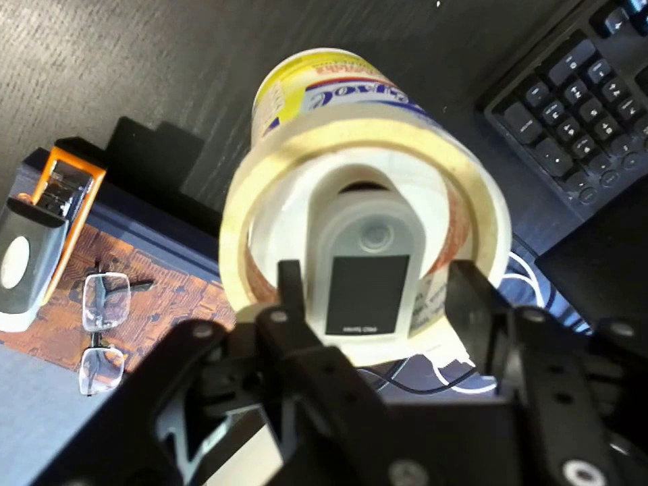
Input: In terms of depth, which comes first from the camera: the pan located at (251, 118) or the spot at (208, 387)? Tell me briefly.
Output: I don't see a pan.
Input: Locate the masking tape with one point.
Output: (238, 229)
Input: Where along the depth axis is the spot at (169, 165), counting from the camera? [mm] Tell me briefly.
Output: I'd estimate 383 millimetres.
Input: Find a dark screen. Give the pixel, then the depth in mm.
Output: (366, 293), 172 millimetres
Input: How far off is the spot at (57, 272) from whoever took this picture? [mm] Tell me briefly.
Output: Estimated at 313 millimetres.
